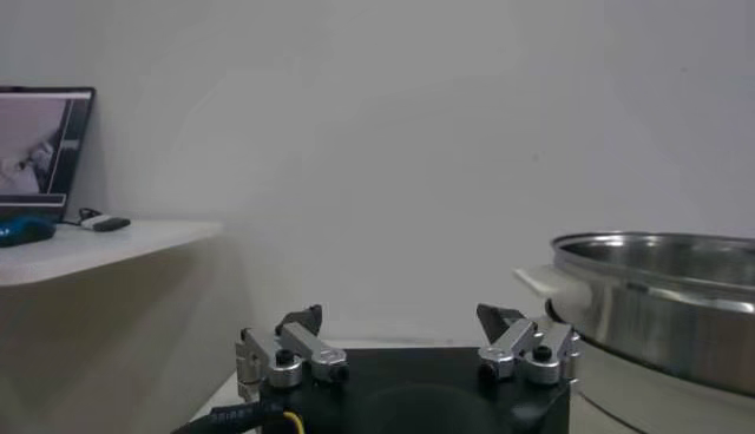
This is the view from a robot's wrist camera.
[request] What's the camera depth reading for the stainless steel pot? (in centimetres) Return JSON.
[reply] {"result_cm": 26.8}
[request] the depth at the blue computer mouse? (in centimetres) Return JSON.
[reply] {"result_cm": 41.1}
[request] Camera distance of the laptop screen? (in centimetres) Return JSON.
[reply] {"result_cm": 65.4}
